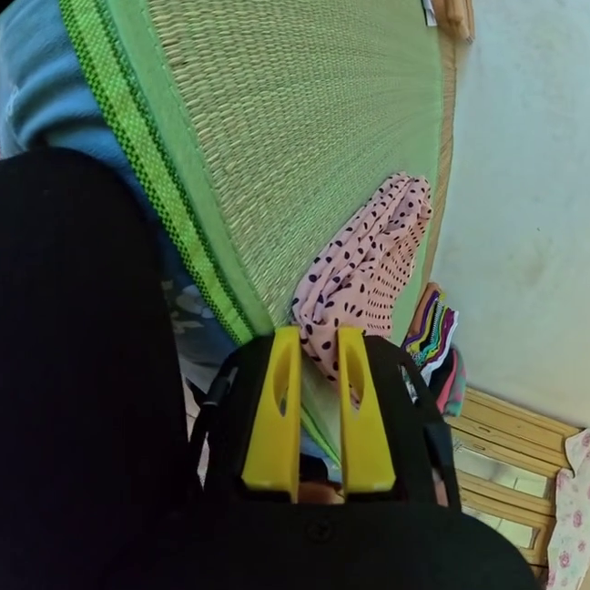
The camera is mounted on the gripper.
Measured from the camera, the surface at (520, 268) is 118 centimetres away.
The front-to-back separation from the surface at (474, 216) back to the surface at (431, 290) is 45 centimetres.
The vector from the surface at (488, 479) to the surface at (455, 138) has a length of 264 centimetres.
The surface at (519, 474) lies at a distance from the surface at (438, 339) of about 176 centimetres.
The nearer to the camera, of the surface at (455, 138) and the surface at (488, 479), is the surface at (455, 138).
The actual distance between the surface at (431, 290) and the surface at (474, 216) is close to 63 centimetres.
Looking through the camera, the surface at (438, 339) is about 145 centimetres away.
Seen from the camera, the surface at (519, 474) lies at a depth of 138 centimetres.
